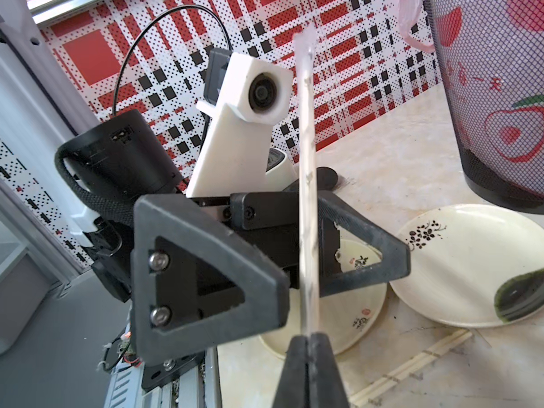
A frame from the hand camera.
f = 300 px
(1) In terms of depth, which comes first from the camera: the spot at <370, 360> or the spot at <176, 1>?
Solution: The spot at <370, 360>
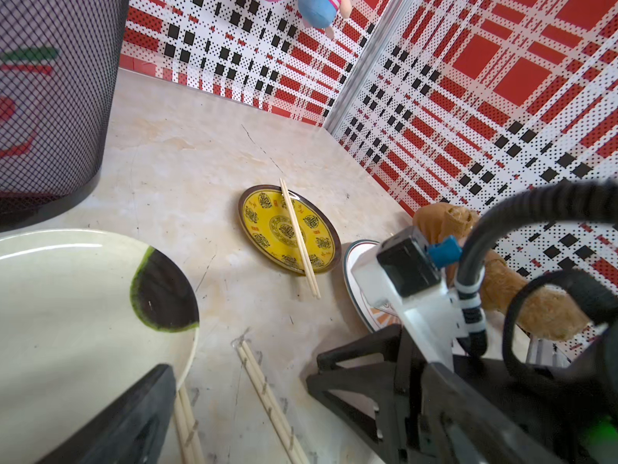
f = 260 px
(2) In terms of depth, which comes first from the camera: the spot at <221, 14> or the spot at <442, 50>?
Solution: The spot at <221, 14>
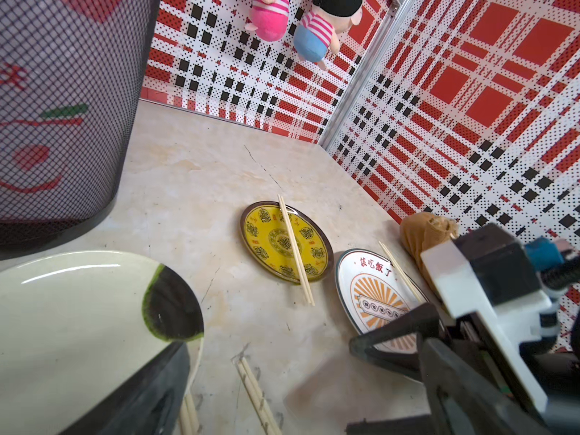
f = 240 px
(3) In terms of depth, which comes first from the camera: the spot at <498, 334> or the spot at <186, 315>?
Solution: The spot at <498, 334>
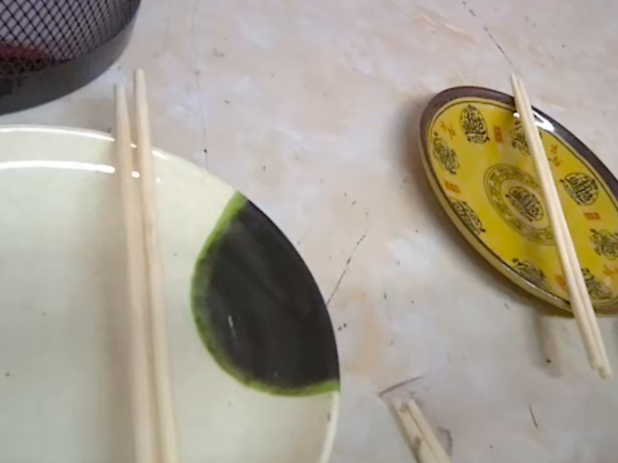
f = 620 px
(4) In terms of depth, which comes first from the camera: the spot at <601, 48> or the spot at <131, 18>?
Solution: The spot at <131, 18>
